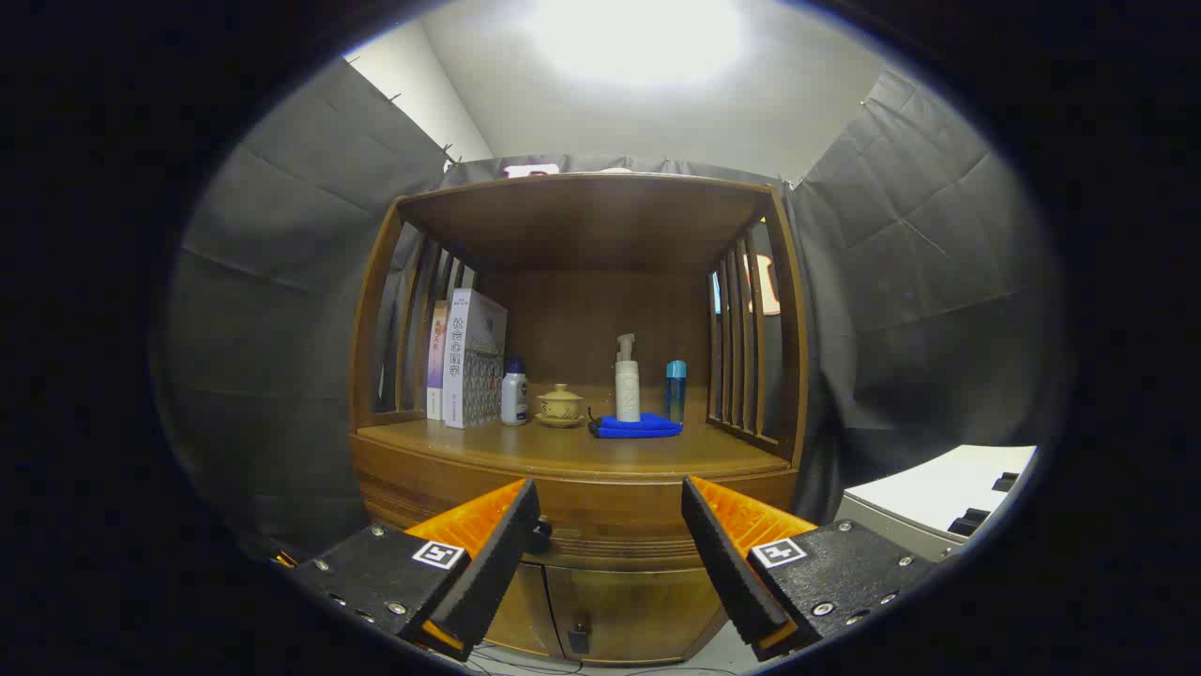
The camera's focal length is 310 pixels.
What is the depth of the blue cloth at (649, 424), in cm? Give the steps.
Physical size ≈ 13.0 cm
Endpoints: (596, 427), (679, 423)
Size in pixels = √((679 − 596)² + (427 − 423)²) = 83 px
Distance from the camera = focal length × physical size ÷ size in pixels = 310 × 13.0 ÷ 83 = 48.6 cm
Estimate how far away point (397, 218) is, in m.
0.341
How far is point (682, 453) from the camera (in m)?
0.360
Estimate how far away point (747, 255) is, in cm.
39.9
